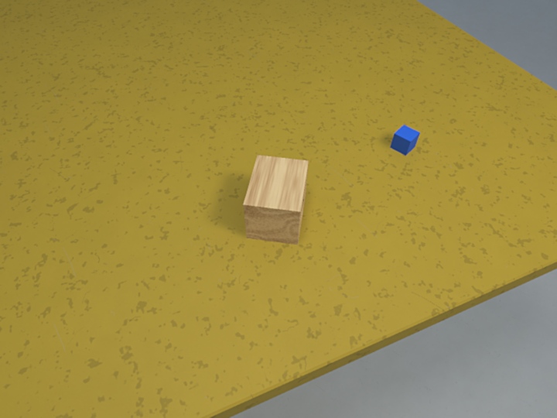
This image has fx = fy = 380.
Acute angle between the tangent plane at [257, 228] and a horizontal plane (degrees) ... 90
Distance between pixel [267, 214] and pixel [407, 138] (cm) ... 21.1
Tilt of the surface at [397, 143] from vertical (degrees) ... 0
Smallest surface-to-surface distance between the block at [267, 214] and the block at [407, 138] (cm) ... 13.6
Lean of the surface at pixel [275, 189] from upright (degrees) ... 90
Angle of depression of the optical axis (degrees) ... 50
